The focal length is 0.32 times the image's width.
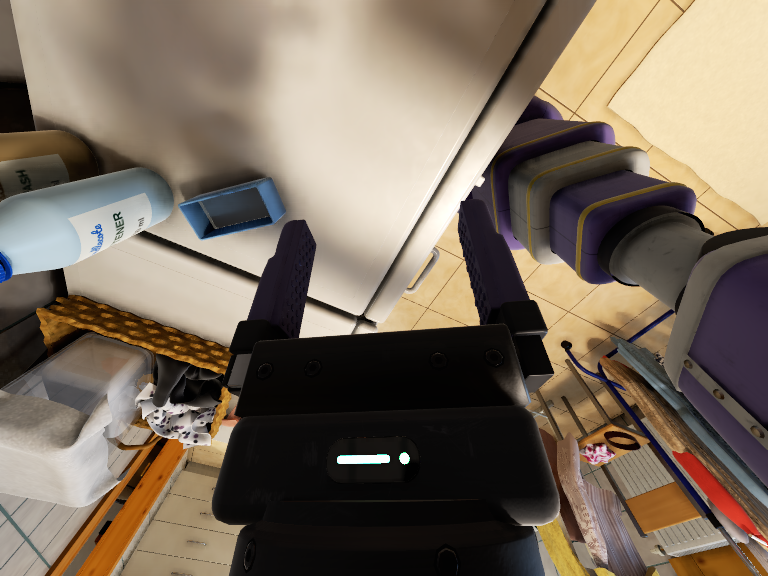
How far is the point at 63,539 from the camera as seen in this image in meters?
1.01

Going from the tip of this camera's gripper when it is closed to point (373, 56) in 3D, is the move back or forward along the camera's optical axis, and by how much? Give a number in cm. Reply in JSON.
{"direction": "forward", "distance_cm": 16.4}

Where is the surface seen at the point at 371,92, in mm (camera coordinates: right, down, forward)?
(-14, -222, 309)

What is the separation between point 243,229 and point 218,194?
4.8 cm

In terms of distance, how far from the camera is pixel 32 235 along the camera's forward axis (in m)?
0.24

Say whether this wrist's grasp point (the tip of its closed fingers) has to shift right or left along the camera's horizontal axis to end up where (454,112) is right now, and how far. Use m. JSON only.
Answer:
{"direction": "right", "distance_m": 0.083}

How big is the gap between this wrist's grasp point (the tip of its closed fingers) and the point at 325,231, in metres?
0.29

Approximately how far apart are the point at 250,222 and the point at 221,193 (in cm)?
5.4

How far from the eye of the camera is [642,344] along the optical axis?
159.3cm

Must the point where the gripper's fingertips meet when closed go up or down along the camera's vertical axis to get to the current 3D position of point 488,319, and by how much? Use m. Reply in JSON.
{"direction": "down", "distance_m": 0.040}

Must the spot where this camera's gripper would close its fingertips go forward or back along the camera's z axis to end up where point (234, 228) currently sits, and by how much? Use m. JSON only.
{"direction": "forward", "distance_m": 0.245}

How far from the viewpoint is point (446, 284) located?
1413 mm

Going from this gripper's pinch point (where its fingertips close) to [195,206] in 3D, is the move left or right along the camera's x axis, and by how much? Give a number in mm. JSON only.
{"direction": "left", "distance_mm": 255}

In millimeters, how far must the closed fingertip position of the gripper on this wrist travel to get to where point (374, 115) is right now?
261

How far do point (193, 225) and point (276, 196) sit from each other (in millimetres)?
115

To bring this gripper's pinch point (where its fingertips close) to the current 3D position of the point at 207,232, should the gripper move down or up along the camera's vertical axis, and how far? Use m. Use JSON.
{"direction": "up", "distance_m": 0.048}

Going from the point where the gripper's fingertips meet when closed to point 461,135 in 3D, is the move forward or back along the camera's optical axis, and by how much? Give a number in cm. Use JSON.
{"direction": "forward", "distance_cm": 20.3}

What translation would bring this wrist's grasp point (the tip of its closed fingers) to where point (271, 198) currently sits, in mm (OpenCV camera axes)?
(-145, -86, 225)

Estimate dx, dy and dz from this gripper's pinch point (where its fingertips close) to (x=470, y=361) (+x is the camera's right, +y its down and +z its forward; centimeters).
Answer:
(2.1, 4.7, -6.2)

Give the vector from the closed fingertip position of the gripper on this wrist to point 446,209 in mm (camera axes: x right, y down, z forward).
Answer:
(88, -81, 255)
